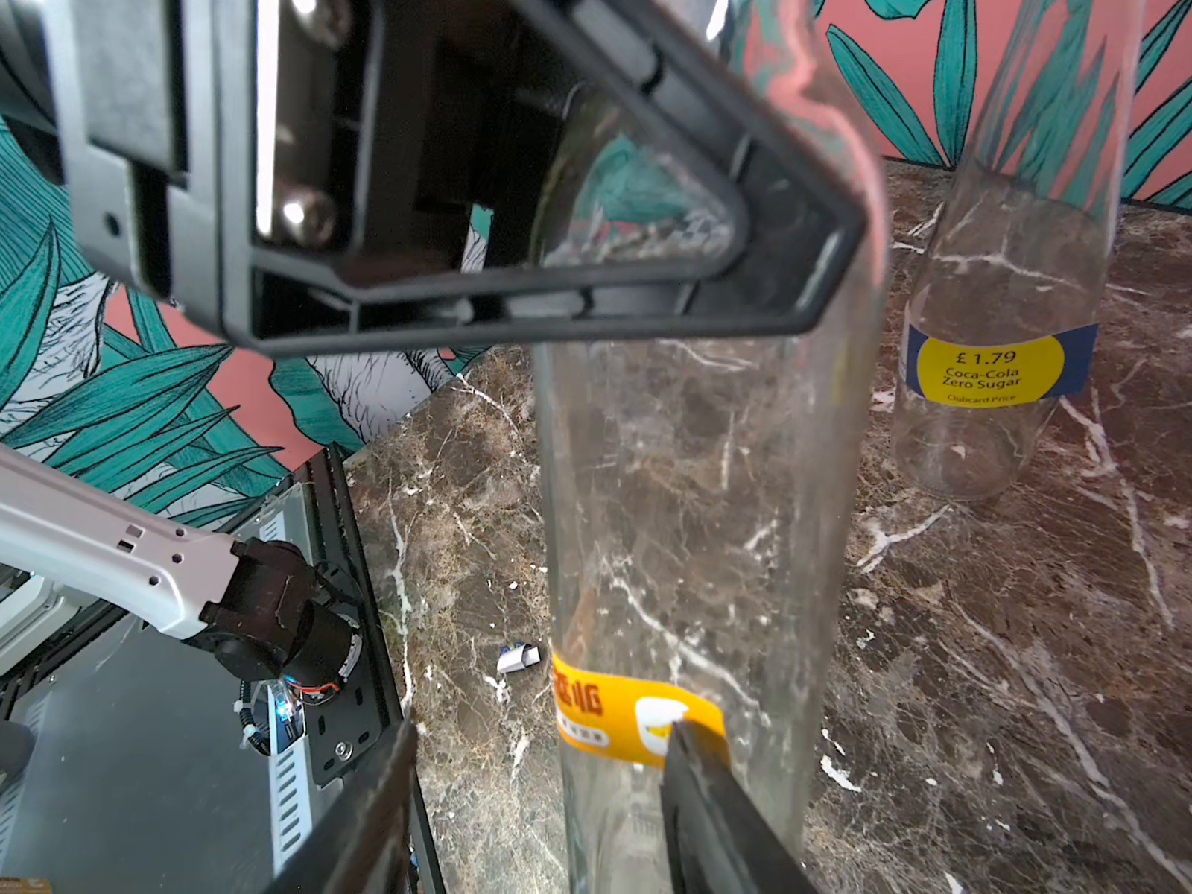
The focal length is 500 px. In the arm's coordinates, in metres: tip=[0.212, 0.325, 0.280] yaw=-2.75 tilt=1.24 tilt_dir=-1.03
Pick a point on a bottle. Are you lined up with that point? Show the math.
Bottle: pixel (1000, 314)
Going straight down, the gripper lands at: (726, 883)
Offset right in the image ≈ 0.187 m
Offset up in the image ≈ 0.179 m
Image right, in the arm's axes = (cos(yaw), sin(yaw)) = (cos(-2.75), sin(-2.75)) = (-0.924, -0.382)
Image up, in the arm's axes = (-sin(yaw), cos(yaw)) = (0.382, -0.924)
Move = offset right × image right + offset up × image up = 0.187 × (-0.924, -0.382) + 0.179 × (0.382, -0.924) = (-0.104, -0.237) m
Target = tip + move = (0.212, 0.325) + (-0.104, -0.237) = (0.108, 0.088) m
Length of the move = √((-0.104)² + (-0.237)²) = 0.259 m
Lined up (within 0.02 m)? 0.259 ≥ 0.02, so no
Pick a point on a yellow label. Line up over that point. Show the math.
Yellow label: pixel (1005, 374)
Going straight down, the gripper lands at: (726, 883)
Offset right in the image ≈ 0.192 m
Offset up in the image ≈ 0.173 m
Image right, in the arm's axes = (cos(yaw), sin(yaw)) = (cos(-2.75), sin(-2.75)) = (-0.924, -0.382)
Image up, in the arm's axes = (-sin(yaw), cos(yaw)) = (0.382, -0.924)
Move = offset right × image right + offset up × image up = 0.192 × (-0.924, -0.382) + 0.173 × (0.382, -0.924) = (-0.111, -0.233) m
Target = tip + move = (0.212, 0.325) + (-0.111, -0.233) = (0.101, 0.092) m
Length of the move = √((-0.111)² + (-0.233)²) = 0.258 m
Lined up before moving (within 0.02 m)? 0.258 ≥ 0.02, so no
